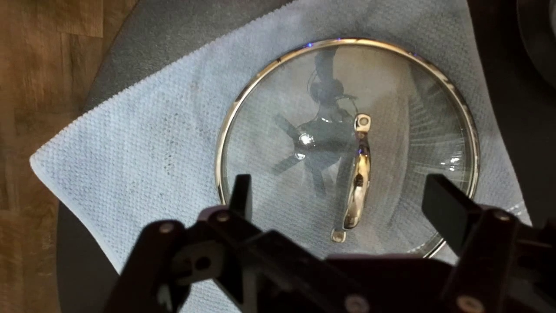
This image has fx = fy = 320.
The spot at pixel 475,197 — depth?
11.9 in.

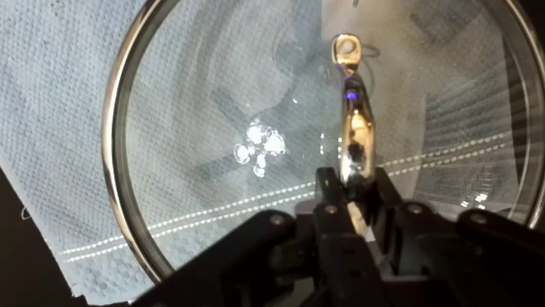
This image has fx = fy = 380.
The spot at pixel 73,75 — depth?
12.1 in.

